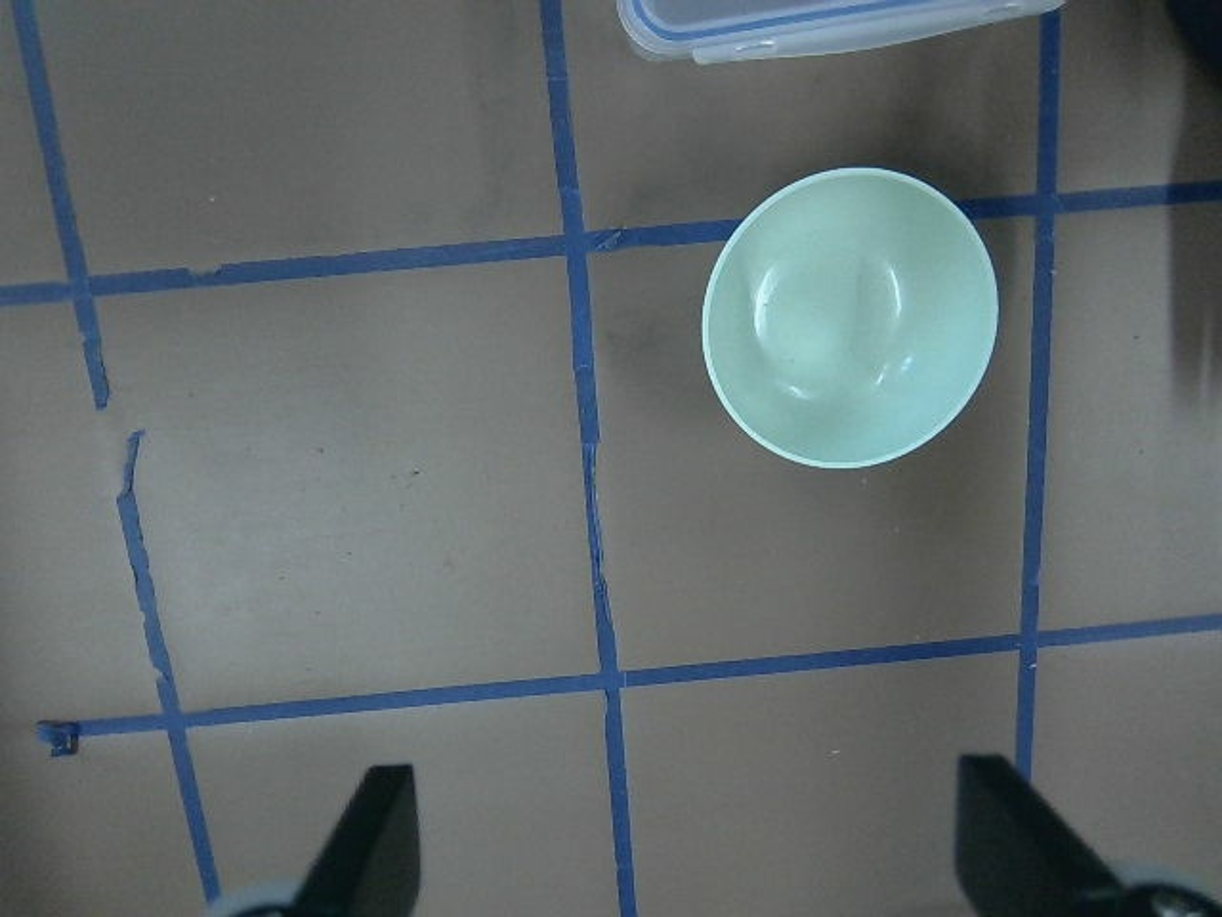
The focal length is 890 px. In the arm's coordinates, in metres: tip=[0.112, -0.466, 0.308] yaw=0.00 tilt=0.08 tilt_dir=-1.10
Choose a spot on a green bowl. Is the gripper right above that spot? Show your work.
Green bowl: at (850, 297)
Where the gripper would land: (617, 461)
Error right in the image: about 0.119 m
Error up in the image: about 0.084 m
Image right, in the arm's axes = (cos(yaw), sin(yaw)) = (cos(0.00), sin(0.00)) = (1.000, 0.000)
Image up, in the arm's axes = (-sin(yaw), cos(yaw)) = (0.000, 1.000)
Move = error right * image right + error up * image up = 0.119 * (1.000, 0.000) + 0.084 * (0.000, 1.000) = (0.119, 0.084) m
New position = tip + move = (0.112, -0.466) + (0.119, 0.084) = (0.231, -0.382) m
Length of the move = sqrt(0.119^2 + 0.084^2) = 0.146 m
Lined up (within 0.02 m)? 0.146 >= 0.02, so no
